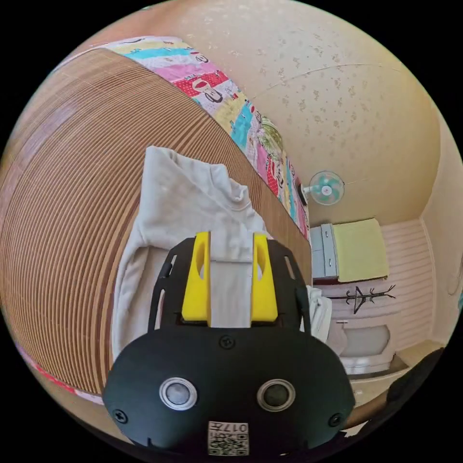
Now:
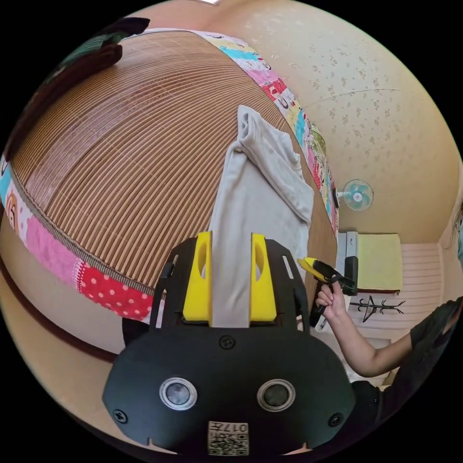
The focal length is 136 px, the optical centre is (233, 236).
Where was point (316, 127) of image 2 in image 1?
[268, 119]
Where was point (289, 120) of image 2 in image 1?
[220, 117]
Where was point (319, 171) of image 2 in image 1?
[275, 171]
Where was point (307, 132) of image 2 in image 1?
[257, 127]
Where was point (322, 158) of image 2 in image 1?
[279, 154]
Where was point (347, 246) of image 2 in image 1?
[322, 239]
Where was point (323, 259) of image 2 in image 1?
hidden
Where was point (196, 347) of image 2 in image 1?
on the gripper
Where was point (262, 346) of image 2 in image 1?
on the gripper
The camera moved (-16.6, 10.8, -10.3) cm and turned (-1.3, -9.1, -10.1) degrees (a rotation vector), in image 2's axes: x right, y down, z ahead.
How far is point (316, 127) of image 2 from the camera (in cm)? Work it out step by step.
In image 1: (268, 119)
Lens distortion: too large to triangulate
Estimated depth ~ 76.2 cm
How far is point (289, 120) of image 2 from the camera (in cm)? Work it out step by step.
In image 1: (220, 117)
Lens distortion: too large to triangulate
Estimated depth ~ 46.6 cm
